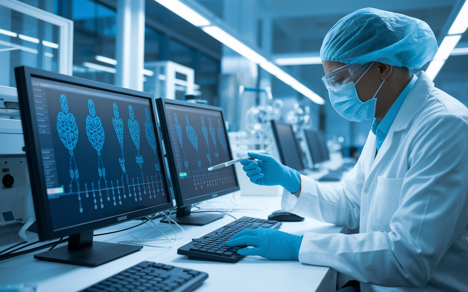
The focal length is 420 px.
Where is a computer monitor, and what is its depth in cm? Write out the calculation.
Location: (89, 160)
Edge pixels: (71, 76), (110, 260)
Span in the image = √((110 − 71)² + (260 − 76)²) = 188 px
Real span ≈ 44.0 cm
Distance from the camera = focal length × real span / span in the image = 420 × 44.0 / 188 = 98.3 cm
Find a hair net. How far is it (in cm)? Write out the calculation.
Location: (380, 39)
Edge pixels: (324, 38), (436, 41)
Span in the image = √((436 − 324)² + (41 − 38)²) = 112 px
Real span ≈ 31.3 cm
Distance from the camera = focal length × real span / span in the image = 420 × 31.3 / 112 = 117.4 cm
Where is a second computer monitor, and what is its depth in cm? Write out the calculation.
Location: (195, 155)
Edge pixels: (187, 102), (207, 223)
Span in the image = √((207 − 187)² + (223 − 102)²) = 123 px
Real span ≈ 40.9 cm
Distance from the camera = focal length × real span / span in the image = 420 × 40.9 / 123 = 139.7 cm
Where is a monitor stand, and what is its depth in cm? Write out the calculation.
Location: (86, 251)
Edge pixels: (34, 255), (142, 247)
Span in the image = √((142 − 34)² + (255 − 247)²) = 108 px
Real span ≈ 25.9 cm
Distance from the camera = focal length × real span / span in the image = 420 × 25.9 / 108 = 100.7 cm
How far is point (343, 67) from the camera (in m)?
1.22
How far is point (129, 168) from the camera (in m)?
1.08
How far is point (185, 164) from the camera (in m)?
1.33
